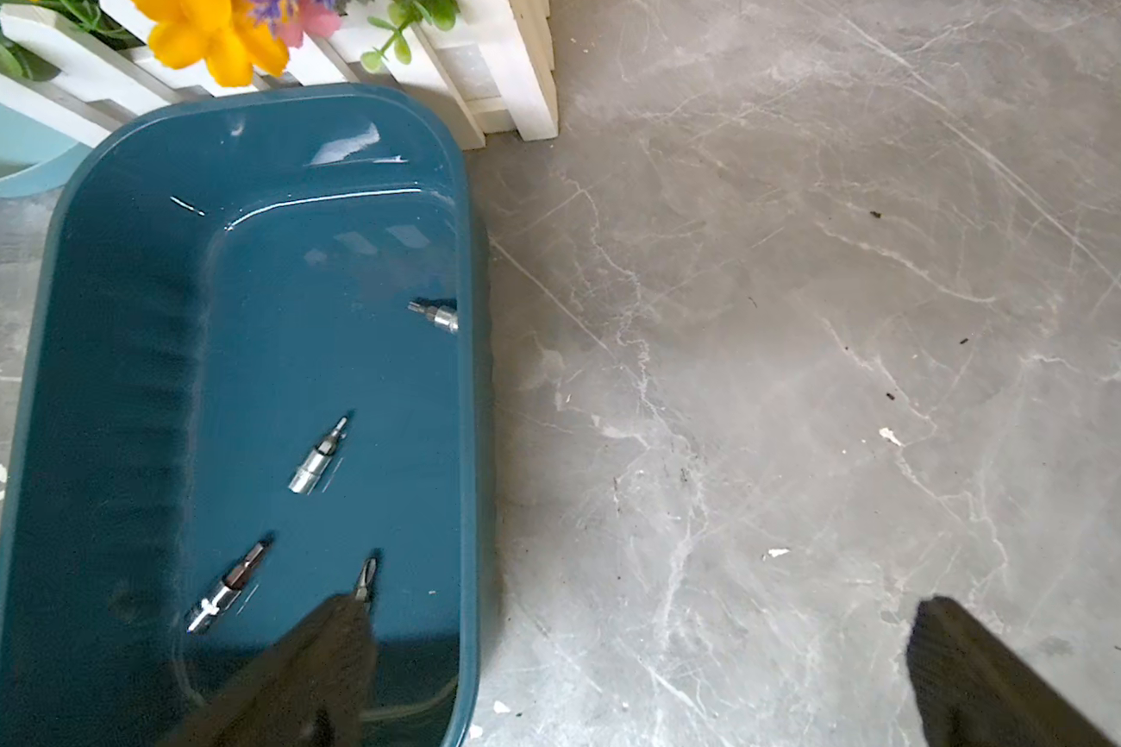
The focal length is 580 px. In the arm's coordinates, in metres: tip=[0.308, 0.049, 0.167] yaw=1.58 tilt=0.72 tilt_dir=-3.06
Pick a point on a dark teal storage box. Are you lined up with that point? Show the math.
Dark teal storage box: at (258, 222)
Going straight down, the gripper lands at: (654, 522)
Error right in the image ≈ -0.196 m
Error up in the image ≈ 0.128 m
Image right, in the arm's axes = (cos(yaw), sin(yaw)) = (cos(1.58), sin(1.58)) = (-0.009, 1.000)
Image up, in the arm's axes = (-sin(yaw), cos(yaw)) = (-1.000, -0.009)
Move = error right * image right + error up * image up = -0.196 * (-0.009, 1.000) + 0.128 * (-1.000, -0.009) = (-0.126, -0.197) m
New position = tip + move = (0.308, 0.049) + (-0.126, -0.197) = (0.182, -0.148) m
Distance to move = sqrt((-0.126)^2 + (-0.197)^2) = 0.234 m
Lined up (within 0.02 m)? 0.234 >= 0.02, so no
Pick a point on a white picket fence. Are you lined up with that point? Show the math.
White picket fence: at (476, 71)
Going straight down, the gripper lands at: (654, 522)
Error right in the image ≈ -0.074 m
Error up in the image ≈ 0.173 m
Image right, in the arm's axes = (cos(yaw), sin(yaw)) = (cos(1.58), sin(1.58)) = (-0.009, 1.000)
Image up, in the arm's axes = (-sin(yaw), cos(yaw)) = (-1.000, -0.009)
Move = error right * image right + error up * image up = -0.074 * (-0.009, 1.000) + 0.173 * (-1.000, -0.009) = (-0.172, -0.076) m
New position = tip + move = (0.308, 0.049) + (-0.172, -0.076) = (0.136, -0.027) m
Distance to move = sqrt((-0.172)^2 + (-0.076)^2) = 0.188 m
Lined up (within 0.02 m)? 0.188 >= 0.02, so no
